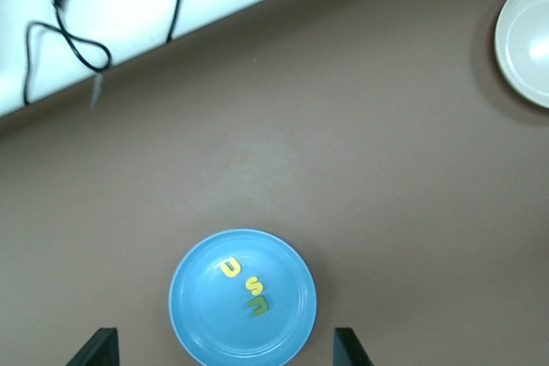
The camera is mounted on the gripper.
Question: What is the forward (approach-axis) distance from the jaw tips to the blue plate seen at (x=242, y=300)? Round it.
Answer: Approx. 33 cm.

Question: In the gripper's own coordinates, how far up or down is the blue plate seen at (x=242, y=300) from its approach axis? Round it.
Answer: Down by 11 cm.

